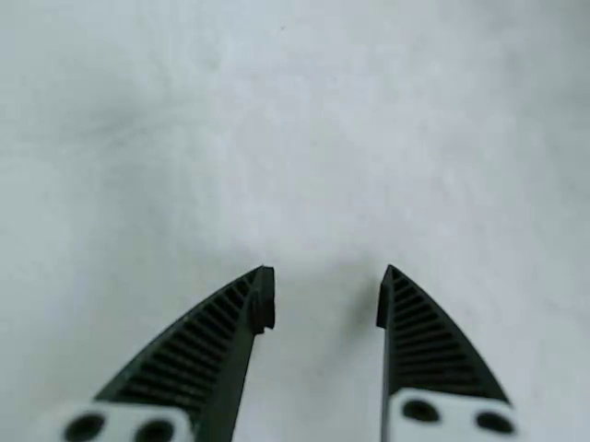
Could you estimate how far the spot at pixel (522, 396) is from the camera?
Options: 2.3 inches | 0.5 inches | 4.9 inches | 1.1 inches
4.9 inches
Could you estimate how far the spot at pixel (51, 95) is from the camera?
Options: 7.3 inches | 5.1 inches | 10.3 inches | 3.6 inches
7.3 inches
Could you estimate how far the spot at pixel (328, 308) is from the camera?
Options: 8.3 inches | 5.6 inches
5.6 inches
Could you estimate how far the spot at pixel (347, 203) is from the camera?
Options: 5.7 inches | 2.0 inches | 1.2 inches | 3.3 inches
5.7 inches
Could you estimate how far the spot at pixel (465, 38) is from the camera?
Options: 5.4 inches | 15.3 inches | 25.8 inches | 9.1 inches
5.4 inches
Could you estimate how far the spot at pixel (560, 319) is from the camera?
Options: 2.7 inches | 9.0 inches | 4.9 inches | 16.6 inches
4.9 inches
